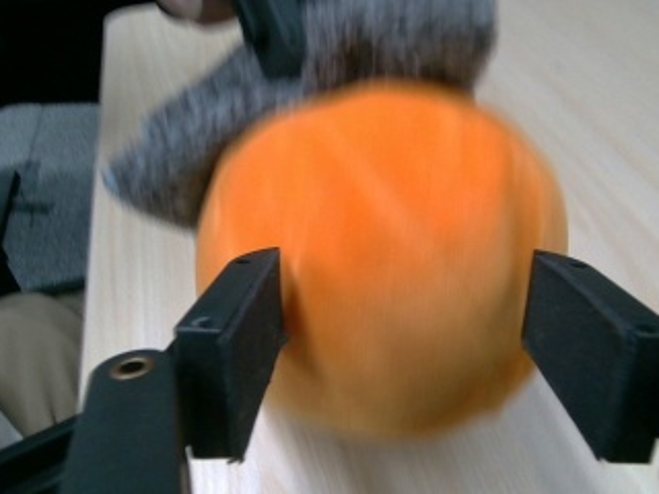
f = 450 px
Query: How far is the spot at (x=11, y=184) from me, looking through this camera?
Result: The spot at (x=11, y=184) sits about 128.7 cm away.
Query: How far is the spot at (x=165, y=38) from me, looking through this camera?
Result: The spot at (x=165, y=38) sits about 39.8 cm away.
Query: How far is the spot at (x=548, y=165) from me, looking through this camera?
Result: The spot at (x=548, y=165) sits about 26.9 cm away.
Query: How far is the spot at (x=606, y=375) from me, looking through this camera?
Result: The spot at (x=606, y=375) sits about 6.7 cm away.
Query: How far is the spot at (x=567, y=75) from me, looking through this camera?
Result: The spot at (x=567, y=75) sits about 33.4 cm away.
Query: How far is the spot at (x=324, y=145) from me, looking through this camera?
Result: The spot at (x=324, y=145) sits about 12.5 cm away.
